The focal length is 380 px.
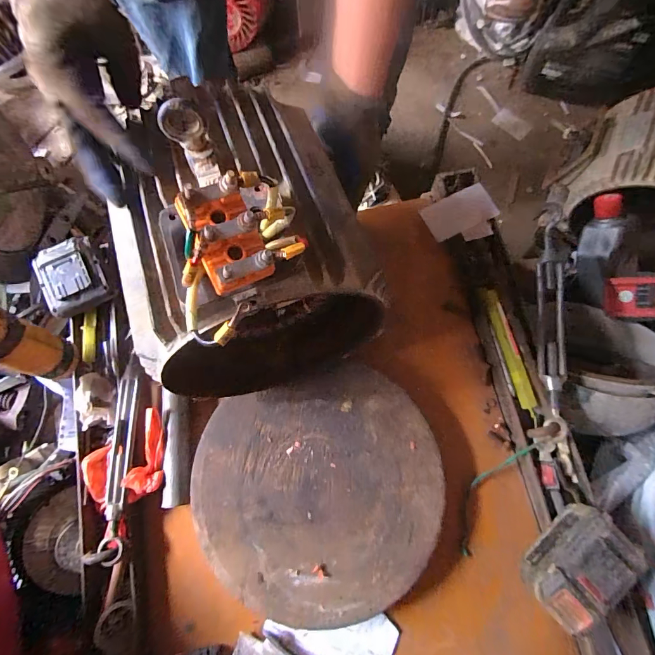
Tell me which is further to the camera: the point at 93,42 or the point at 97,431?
the point at 97,431

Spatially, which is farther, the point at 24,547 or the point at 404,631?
the point at 24,547

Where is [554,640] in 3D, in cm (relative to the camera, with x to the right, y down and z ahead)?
(25.9, 35.7, 43.4)

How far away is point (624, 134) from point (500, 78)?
38.3 cm

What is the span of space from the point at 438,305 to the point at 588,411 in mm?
239

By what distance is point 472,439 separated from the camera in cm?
50.9

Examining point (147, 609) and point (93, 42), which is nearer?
point (93, 42)

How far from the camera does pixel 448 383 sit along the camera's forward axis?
0.532 meters

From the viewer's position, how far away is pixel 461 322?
0.541m

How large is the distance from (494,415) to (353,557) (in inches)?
10.02

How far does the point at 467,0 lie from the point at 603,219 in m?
0.642

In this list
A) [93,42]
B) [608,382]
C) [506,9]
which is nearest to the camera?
[93,42]

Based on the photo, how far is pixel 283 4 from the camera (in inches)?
32.40

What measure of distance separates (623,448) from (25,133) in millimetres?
1272

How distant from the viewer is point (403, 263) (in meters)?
0.563

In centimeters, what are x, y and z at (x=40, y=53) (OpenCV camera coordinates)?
(-20.5, -19.6, 27.2)

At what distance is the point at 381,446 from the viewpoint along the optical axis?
18.24 inches

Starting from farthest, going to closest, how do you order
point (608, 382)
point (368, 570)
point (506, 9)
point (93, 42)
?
point (506, 9) → point (608, 382) → point (368, 570) → point (93, 42)

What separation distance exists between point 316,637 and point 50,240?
77.8 cm

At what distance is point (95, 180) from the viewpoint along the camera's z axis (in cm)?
30.7

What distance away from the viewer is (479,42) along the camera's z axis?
902 mm

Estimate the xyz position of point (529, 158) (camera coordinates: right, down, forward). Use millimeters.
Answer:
(449, -377, 848)

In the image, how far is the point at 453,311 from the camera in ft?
1.794
